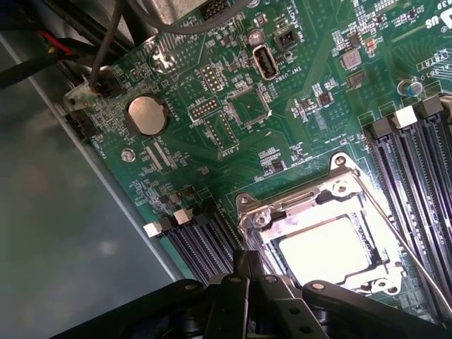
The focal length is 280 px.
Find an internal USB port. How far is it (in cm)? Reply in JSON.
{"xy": [263, 56], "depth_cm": 11.8}
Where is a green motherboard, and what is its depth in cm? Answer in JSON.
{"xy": [270, 92], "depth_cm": 13.6}
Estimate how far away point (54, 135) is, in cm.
14.0
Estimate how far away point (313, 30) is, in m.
0.123
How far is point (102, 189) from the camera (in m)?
0.156
